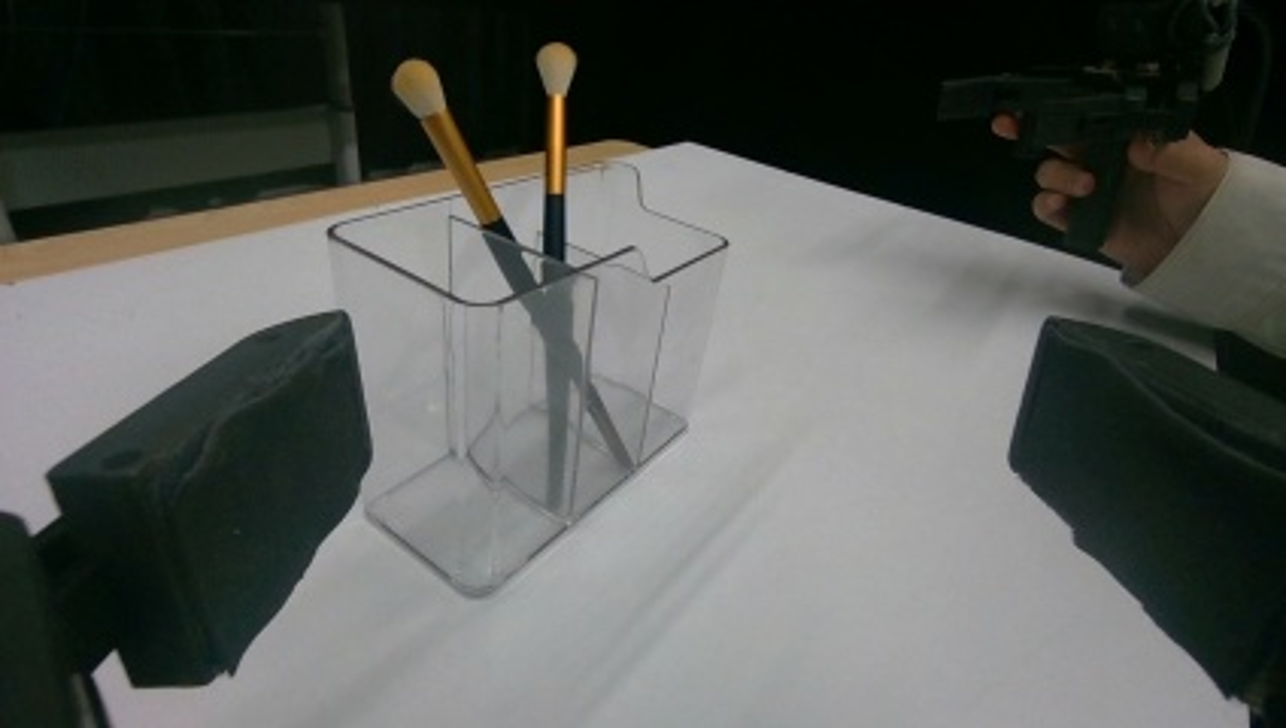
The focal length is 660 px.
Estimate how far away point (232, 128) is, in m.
1.638
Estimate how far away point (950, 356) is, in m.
0.382
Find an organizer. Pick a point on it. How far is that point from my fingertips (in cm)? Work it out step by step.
Where the fingertips would meet: pixel (701, 376), depth ≈ 11.2 cm
Organizer: pixel (532, 353), depth ≈ 16.6 cm
Forward = object depth - fingertip depth = 16.6 - 11.2 = 5.4 cm
Right of the fingertips ≈ -3.8 cm
Down from the fingertips ≈ -0.5 cm
Distance = √(forward² + right² + down²) = √(5.4² + (-3.8)² + (-0.5)²) = 6.6 cm
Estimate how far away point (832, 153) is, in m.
1.072
